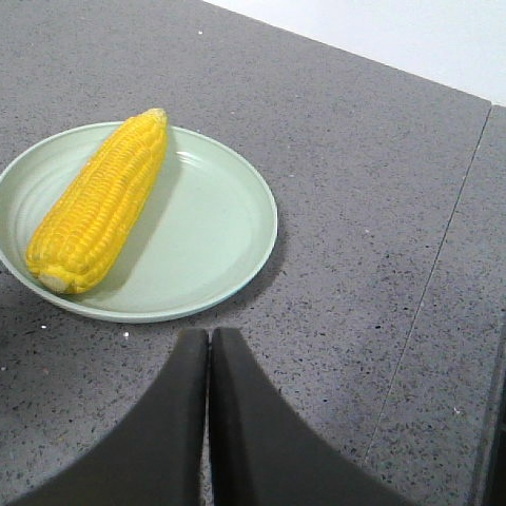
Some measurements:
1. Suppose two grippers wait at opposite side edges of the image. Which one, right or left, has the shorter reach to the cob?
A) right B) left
B) left
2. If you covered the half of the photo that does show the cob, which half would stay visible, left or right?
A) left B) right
B) right
